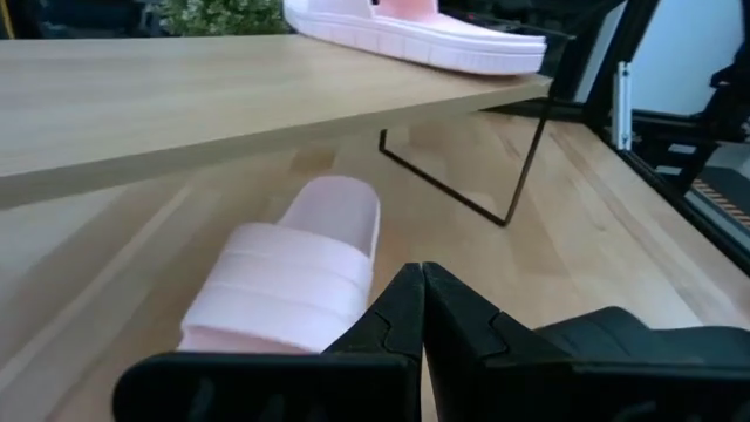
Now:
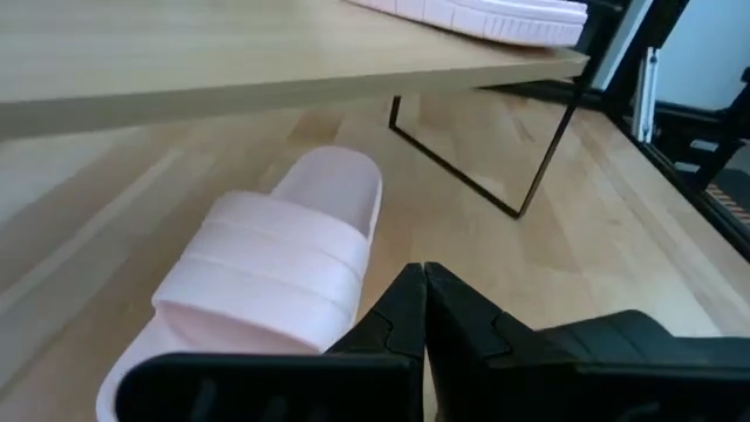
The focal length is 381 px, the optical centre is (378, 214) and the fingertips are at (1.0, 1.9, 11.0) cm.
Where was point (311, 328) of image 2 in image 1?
[322, 339]
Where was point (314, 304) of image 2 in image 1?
[326, 319]
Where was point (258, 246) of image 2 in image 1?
[273, 271]
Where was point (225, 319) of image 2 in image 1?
[250, 338]
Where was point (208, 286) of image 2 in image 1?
[232, 309]
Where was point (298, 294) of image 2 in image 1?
[311, 311]
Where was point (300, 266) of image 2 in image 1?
[312, 286]
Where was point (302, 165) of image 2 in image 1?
[305, 195]
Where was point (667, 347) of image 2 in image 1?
[649, 341]
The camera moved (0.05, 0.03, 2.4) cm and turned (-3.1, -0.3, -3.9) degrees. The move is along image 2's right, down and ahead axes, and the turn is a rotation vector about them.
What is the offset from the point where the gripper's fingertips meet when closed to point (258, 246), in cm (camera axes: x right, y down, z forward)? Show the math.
Same point in image 1: (273, 271)
Lens distortion: small
Corrected for the turn = (273, 271) rotated by (3.1, 0.3, 3.9) degrees = (273, 243)
Shift in x = 273 - 258 = 15 px
Pixels from centre = 273 - 378 = -105 px
Depth = (focal length * move right - pixels from centre * move ahead) / shift = (381 * 0.05 - (-105) * 2.4) / 15 = (19.05 - (-252)) / 15 = 271.05 / 15 = 18.1 cm
Right of the camera = (x - centre x) * depth / focal length = (258 - 378) * 18.1 / 381 = -5.7 cm
Down from the camera = (y - centre y) * depth / focal length = (246 - 214) * 18.1 / 381 = 1.5 cm
Offset = (right, down, depth) - fingertips = (-5.7, 1.5, 18.1) - (1.0, 1.9, 11.0) = (-6.7, -0.4, 7.1) cm
Between the fingers? no
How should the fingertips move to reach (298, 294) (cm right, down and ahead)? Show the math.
Same point in image 1: (311, 311)
Lens distortion: small
Corrected for the turn = (311, 311) rotated by (3.1, 0.3, 3.9) degrees = (308, 285)
Shift in x = 308 - 298 = 10 px
Pixels from centre = 308 - 378 = -70 px
Depth = (focal length * move right - pixels from centre * move ahead) / shift = (381 * 0.05 - (-70) * 2.4) / 10 = (19.05 - (-168)) / 10 = 187.05 / 10 = 18.7 cm
Right of the camera = (x - centre x) * depth / focal length = (298 - 378) * 18.7 / 381 = -3.9 cm
Down from the camera = (y - centre y) * depth / focal length = (294 - 214) * 18.7 / 381 = 3.9 cm
Offset = (right, down, depth) - fingertips = (-3.9, 3.9, 18.7) - (1.0, 1.9, 11.0) = (-4.9, 2.0, 7.7) cm
Between the fingers? no
